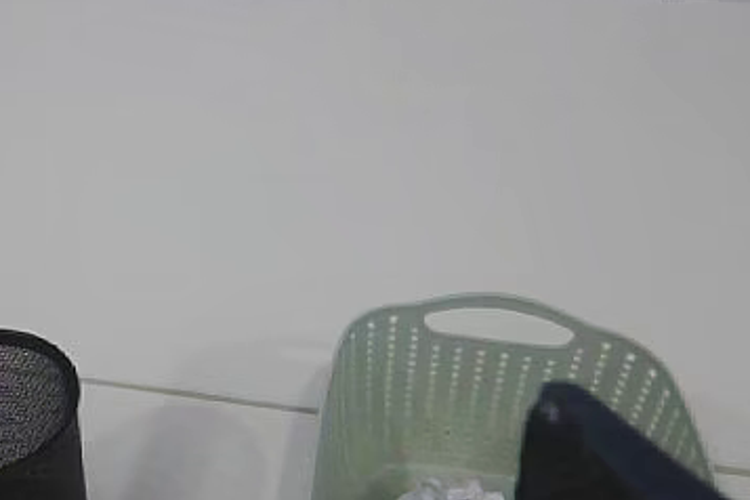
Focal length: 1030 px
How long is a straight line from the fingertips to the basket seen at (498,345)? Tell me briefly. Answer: About 0.391 m from the basket seen at (498,345).
